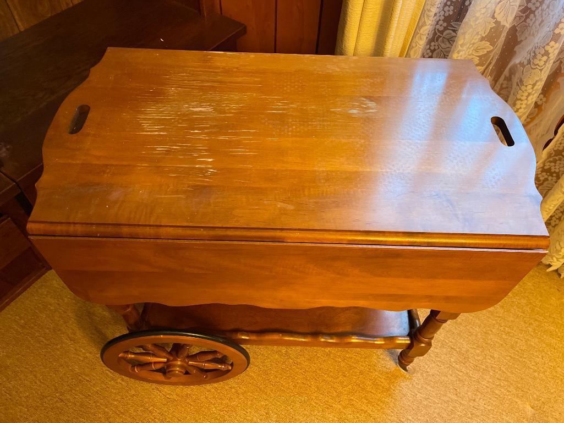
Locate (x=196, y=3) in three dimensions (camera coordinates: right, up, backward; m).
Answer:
(-0.28, 0.70, -1.43)

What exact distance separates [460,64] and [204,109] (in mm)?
605

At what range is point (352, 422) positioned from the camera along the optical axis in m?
1.15

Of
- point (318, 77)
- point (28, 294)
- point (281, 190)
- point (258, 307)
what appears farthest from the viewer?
point (28, 294)

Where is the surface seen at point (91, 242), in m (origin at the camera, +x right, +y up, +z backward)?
(-0.31, -0.05, -0.71)

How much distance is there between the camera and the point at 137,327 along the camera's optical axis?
41.8 inches

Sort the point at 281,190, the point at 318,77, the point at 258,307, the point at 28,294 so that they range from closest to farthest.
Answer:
the point at 281,190 → the point at 318,77 → the point at 258,307 → the point at 28,294

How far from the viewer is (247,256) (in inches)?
28.7

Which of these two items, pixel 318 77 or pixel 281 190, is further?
pixel 318 77

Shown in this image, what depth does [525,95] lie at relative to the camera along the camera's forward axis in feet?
3.71

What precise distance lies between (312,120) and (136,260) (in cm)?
44

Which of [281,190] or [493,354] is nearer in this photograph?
[281,190]

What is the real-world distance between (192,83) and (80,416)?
911 millimetres

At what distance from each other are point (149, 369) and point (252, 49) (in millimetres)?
1105

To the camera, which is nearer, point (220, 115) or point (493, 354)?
point (220, 115)

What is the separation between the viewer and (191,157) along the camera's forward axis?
0.80 m

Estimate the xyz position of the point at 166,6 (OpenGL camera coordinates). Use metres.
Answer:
(-0.40, 0.71, -1.49)

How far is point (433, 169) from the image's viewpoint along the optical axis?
0.79 metres

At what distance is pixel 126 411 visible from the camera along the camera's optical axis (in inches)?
45.2

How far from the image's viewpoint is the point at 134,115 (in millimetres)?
866

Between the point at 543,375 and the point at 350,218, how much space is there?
952mm

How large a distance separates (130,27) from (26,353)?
1.05m

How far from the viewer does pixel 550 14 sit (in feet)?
3.34
